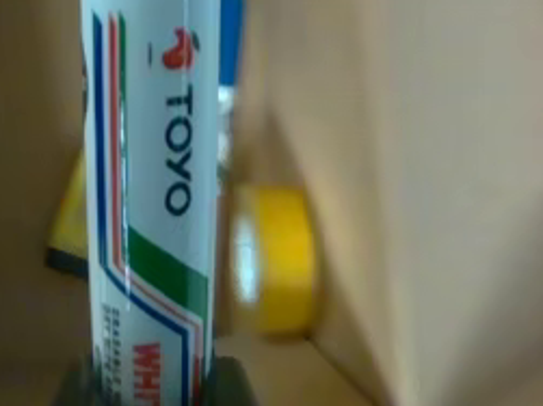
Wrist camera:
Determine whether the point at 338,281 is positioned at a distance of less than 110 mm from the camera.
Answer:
No
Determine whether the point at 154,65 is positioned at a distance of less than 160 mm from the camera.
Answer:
Yes
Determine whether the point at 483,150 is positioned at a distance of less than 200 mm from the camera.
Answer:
No
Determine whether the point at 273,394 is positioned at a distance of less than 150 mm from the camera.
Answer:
No
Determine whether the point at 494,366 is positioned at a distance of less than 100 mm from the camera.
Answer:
No
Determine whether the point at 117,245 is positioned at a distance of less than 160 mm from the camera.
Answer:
Yes
